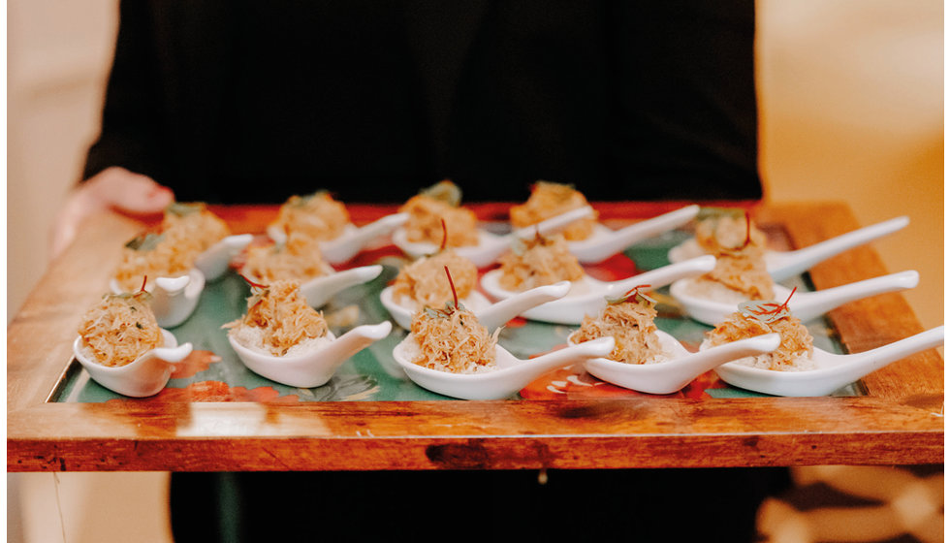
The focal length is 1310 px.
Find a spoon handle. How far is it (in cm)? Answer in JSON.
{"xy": [831, 248], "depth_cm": 76.3}
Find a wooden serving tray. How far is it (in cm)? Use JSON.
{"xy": [468, 426], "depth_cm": 60.7}
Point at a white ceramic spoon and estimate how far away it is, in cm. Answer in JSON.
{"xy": [798, 302], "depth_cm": 71.1}
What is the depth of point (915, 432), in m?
0.598
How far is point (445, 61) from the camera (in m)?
0.892
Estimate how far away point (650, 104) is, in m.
0.922
